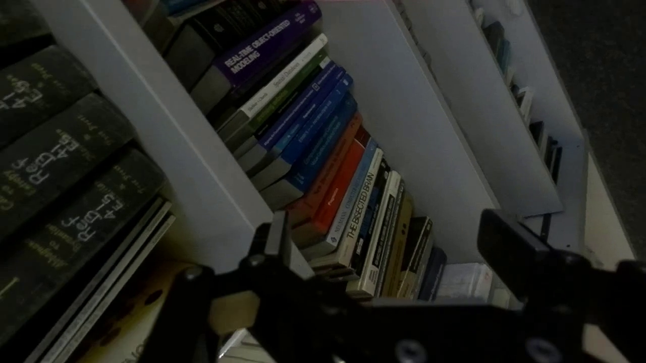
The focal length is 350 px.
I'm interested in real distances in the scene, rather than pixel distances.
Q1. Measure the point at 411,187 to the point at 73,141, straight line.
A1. Estimated: 53.8 cm.

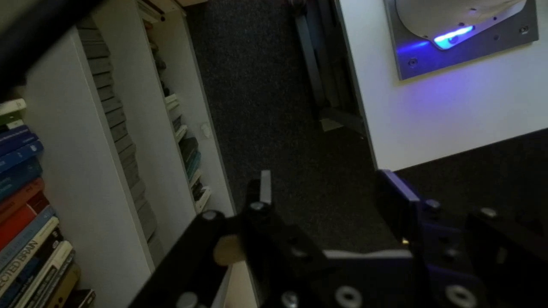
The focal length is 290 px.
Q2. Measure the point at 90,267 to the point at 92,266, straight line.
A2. Estimated: 0.4 cm.

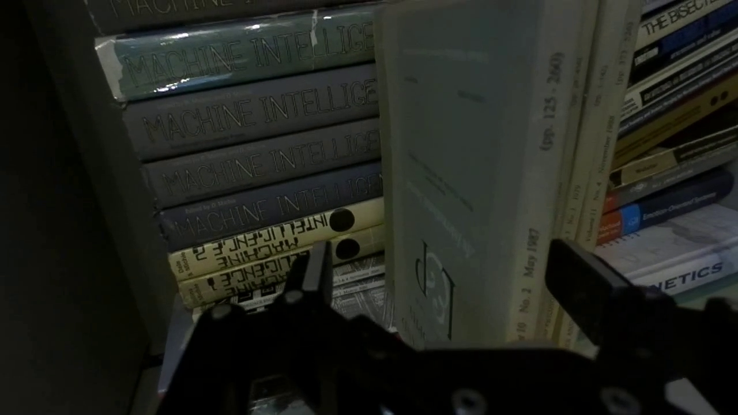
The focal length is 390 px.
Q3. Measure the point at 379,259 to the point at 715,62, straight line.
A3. Estimated: 39.7 cm.

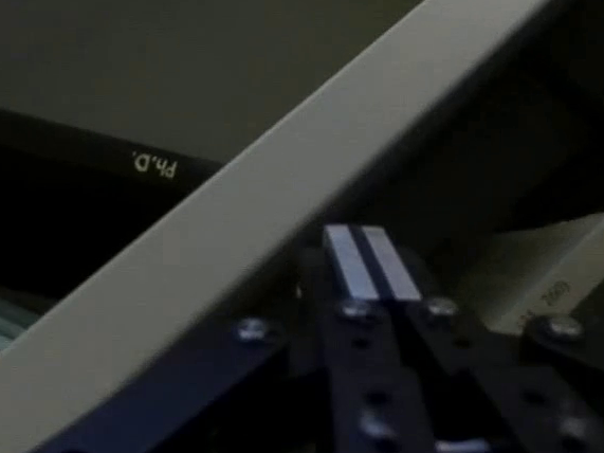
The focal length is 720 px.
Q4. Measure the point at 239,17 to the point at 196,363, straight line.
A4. Estimated: 47.1 cm.

